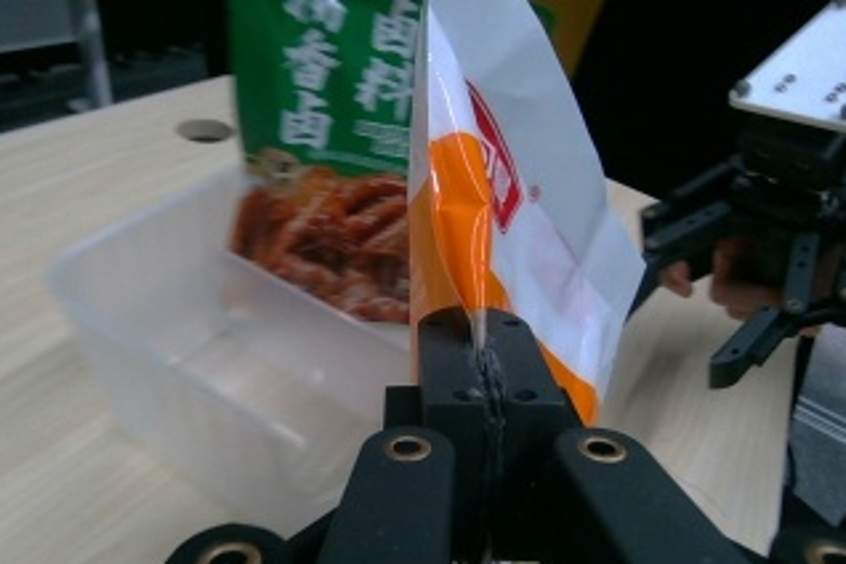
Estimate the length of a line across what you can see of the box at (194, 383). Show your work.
Actual span ≈ 9.7 cm
Endpoints: (142, 438), (289, 284)
Span in the image = √((289 - 142)² + (438 - 284)²) = 213 px
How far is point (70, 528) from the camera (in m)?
0.241
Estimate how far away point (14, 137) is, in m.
0.452
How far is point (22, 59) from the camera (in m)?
1.784
